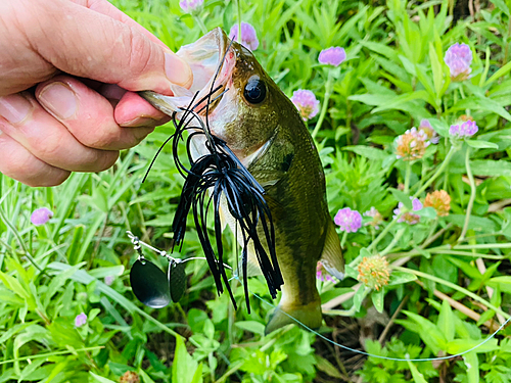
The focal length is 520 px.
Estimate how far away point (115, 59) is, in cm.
23.4
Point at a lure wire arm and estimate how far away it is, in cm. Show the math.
Pixel: (160, 252)
Endpoints: (126, 233), (232, 269)
Apparent span = √((232 − 126)² + (269 − 233)²) = 112 px
Real span ≈ 5.9 cm
Depth = focal length × real span / apparent span = 520 × 5.9 / 112 = 27.4 cm
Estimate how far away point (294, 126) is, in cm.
23.6
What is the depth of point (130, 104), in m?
0.247
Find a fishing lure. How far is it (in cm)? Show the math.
Pixel: (201, 198)
Endpoints: (218, 292), (220, 67)
Apparent span = √((220 − 218)² + (292 − 67)²) = 225 px
Real span ≈ 9.2 cm
Depth = focal length × real span / apparent span = 520 × 9.2 / 225 = 21.3 cm
